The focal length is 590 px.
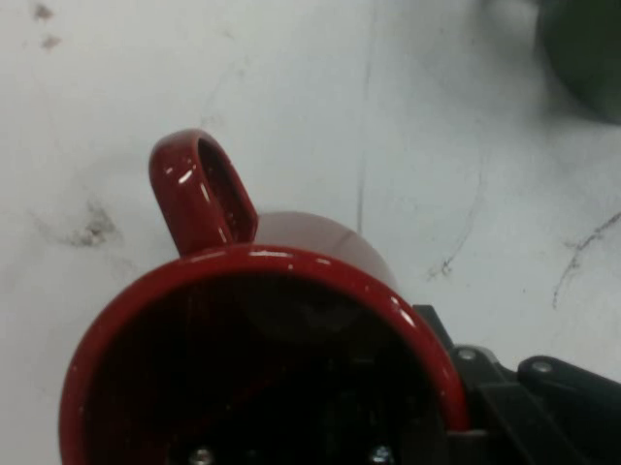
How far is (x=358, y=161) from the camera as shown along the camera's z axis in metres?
0.221

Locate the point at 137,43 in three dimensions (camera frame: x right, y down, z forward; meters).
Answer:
(-0.065, -0.070, 0.220)

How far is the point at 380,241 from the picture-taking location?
22.3 cm

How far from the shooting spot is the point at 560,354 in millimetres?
224

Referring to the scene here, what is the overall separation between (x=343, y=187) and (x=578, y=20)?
0.094 metres

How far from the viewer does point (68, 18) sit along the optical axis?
8.66 inches

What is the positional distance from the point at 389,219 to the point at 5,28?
0.161 m

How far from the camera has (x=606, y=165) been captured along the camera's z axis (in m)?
0.217

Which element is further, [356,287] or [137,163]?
[137,163]

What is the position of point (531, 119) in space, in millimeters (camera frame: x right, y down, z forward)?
(81, -41, 217)

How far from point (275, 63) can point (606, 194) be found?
0.132 meters

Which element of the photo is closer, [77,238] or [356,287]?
[356,287]

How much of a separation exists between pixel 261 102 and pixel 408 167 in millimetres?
60

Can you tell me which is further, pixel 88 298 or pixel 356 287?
pixel 88 298

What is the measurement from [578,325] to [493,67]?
0.102m

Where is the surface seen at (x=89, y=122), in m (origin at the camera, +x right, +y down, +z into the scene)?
(-0.083, -0.041, 0.223)

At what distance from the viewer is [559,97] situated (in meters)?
0.215

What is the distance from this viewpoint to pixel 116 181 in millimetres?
225

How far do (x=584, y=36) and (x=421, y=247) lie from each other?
3.49 inches

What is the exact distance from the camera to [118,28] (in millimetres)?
219

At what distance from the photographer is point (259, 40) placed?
21.8 centimetres
